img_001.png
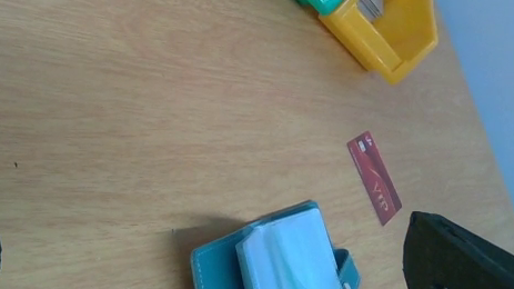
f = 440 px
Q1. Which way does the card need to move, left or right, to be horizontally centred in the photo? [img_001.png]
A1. left

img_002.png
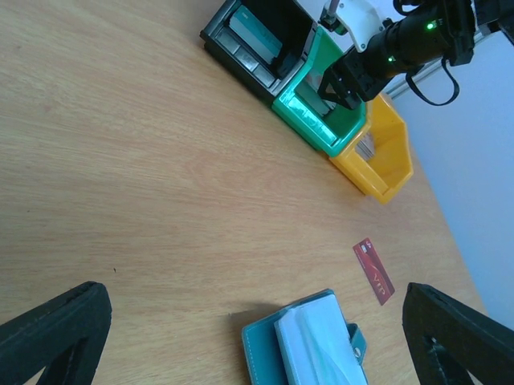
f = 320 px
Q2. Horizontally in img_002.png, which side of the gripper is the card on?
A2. right

